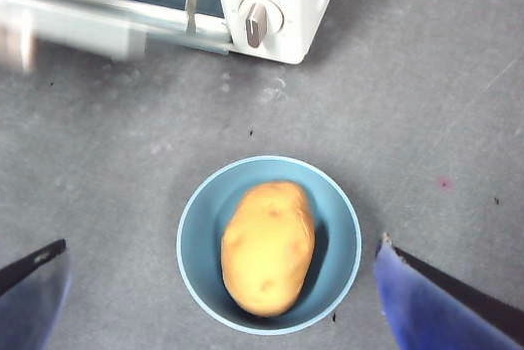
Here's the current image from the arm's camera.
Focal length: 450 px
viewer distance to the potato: 29.0 cm.
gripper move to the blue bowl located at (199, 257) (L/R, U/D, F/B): 1.6 cm to the left, 10.5 cm down and 15.9 cm forward.
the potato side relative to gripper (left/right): Right.
